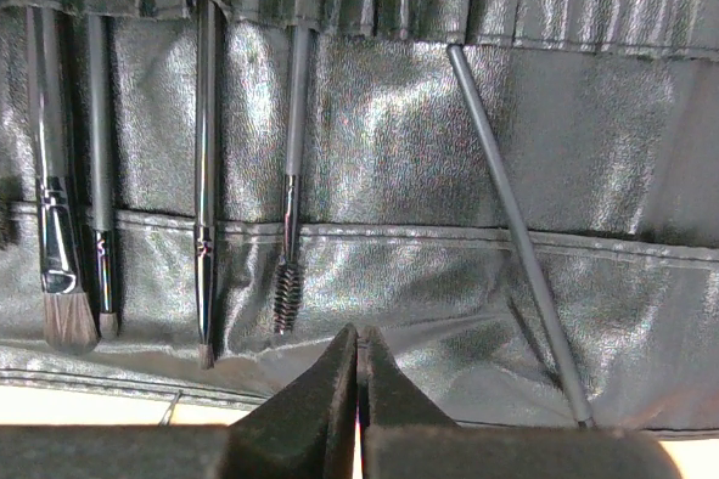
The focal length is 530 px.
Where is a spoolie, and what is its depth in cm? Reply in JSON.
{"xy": [290, 271], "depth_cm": 18.1}
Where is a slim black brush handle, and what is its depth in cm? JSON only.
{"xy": [99, 61], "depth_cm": 16.5}
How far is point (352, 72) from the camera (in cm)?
16.5
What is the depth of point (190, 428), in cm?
3.4
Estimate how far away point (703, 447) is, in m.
0.201
